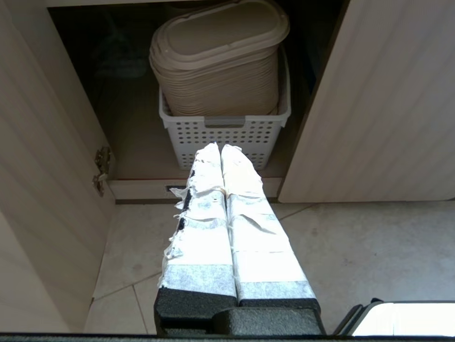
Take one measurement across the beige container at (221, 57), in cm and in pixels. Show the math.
True size ≈ 22.9 cm
Endpoints: (150, 57), (277, 57)
Apparent size = 277 − 150 = 127 px
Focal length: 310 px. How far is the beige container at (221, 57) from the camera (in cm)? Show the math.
Distance from the camera = focal length × true size ÷ apparent size = 310 × 22.9 ÷ 127 = 55.9 cm
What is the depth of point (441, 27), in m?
0.35
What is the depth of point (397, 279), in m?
0.67
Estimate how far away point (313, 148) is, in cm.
55.6
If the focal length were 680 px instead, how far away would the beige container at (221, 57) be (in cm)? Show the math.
Distance from the camera = focal length × true size ÷ apparent size = 680 × 22.9 ÷ 127 = 122.6 cm
